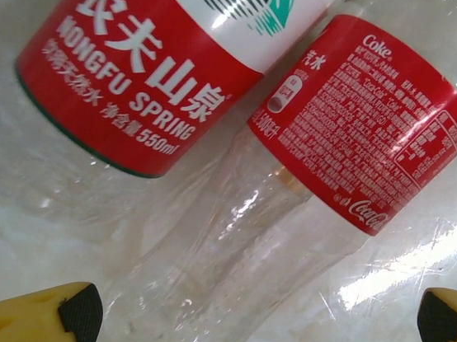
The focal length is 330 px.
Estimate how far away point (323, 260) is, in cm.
16.5
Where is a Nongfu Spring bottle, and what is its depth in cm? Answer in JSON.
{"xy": [138, 90], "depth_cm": 9.1}
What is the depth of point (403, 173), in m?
0.09
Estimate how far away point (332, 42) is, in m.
0.09
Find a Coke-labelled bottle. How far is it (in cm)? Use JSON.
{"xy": [361, 123], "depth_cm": 8.8}
